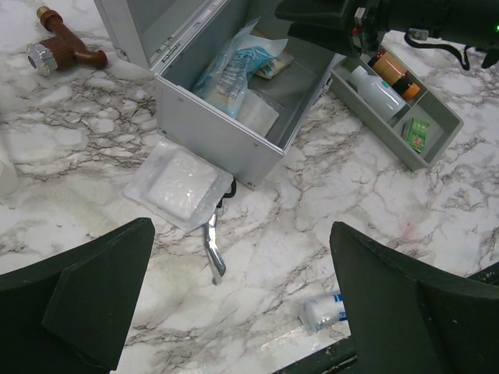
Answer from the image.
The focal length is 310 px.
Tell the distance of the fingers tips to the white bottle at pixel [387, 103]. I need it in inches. 17.4 inches.
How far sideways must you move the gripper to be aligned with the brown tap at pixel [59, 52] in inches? Left: 9.4 inches.
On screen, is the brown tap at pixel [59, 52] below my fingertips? No.
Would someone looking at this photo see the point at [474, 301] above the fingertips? No.
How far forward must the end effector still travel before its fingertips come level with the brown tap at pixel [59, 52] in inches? 11.9 inches.
